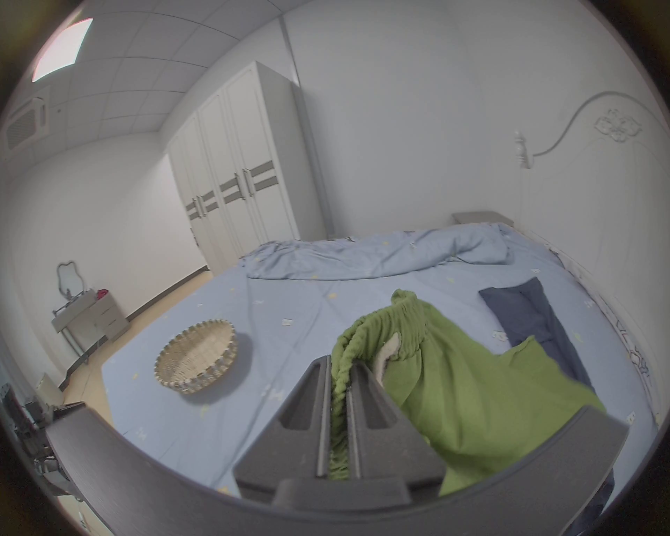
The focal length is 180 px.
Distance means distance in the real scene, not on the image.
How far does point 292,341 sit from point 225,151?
162.6 centimetres

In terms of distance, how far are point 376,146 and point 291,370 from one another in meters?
1.617

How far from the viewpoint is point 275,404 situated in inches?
12.69

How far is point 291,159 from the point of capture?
128.5cm

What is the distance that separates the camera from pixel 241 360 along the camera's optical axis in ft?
1.485

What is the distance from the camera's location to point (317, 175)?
1585 millimetres

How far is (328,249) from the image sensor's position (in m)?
0.964

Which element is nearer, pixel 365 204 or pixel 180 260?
pixel 365 204

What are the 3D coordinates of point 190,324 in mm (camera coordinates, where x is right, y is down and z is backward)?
(-663, 255, -672)

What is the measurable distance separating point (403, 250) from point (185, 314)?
3.699ft

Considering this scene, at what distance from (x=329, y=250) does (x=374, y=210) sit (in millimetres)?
868

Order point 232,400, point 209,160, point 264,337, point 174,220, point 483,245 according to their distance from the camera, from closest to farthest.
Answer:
1. point 232,400
2. point 264,337
3. point 483,245
4. point 209,160
5. point 174,220

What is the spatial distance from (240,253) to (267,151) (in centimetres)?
106.2

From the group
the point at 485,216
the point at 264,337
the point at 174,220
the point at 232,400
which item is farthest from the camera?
the point at 174,220

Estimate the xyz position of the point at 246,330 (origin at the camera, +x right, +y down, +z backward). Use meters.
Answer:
(-0.305, 0.214, -0.571)

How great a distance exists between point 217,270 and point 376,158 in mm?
2237

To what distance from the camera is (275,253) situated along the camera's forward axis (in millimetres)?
1111

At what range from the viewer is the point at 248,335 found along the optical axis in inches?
21.57

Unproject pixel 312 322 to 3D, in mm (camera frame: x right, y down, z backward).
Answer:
(-68, 169, -549)

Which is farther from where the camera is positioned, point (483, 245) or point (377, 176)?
point (377, 176)

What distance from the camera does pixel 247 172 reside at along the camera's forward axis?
1.266 meters

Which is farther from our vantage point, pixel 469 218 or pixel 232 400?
pixel 469 218

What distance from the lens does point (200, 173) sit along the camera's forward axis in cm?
143.4
